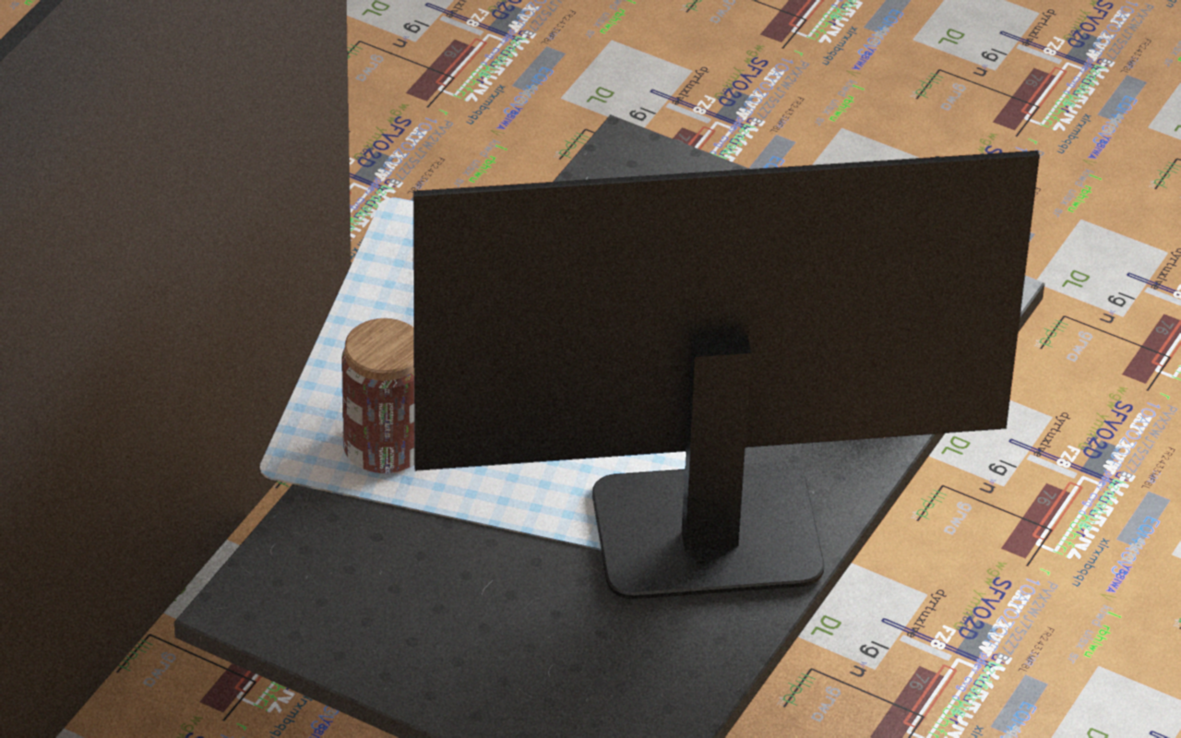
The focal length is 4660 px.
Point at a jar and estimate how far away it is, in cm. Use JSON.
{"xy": [378, 396], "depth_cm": 467.2}
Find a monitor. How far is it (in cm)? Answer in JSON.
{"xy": [716, 339], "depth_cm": 450.6}
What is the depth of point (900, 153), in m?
6.07
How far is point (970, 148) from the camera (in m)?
6.08
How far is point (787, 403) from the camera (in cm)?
458.6
